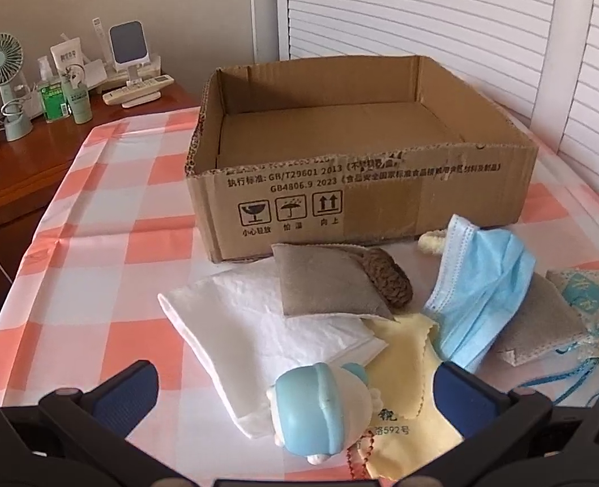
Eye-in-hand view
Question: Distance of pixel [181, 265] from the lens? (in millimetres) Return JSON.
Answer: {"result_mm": 296}

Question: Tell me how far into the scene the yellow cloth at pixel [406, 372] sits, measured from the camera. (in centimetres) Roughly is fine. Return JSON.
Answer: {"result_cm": 22}

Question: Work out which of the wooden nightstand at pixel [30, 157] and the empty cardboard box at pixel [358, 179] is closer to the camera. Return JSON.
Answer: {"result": "empty cardboard box"}

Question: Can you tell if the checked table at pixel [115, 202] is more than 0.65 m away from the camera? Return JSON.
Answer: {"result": false}

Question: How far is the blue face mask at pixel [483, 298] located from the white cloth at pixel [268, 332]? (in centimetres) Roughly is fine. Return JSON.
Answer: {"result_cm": 12}

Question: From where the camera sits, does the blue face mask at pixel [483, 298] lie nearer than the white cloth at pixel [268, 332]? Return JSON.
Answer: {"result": true}

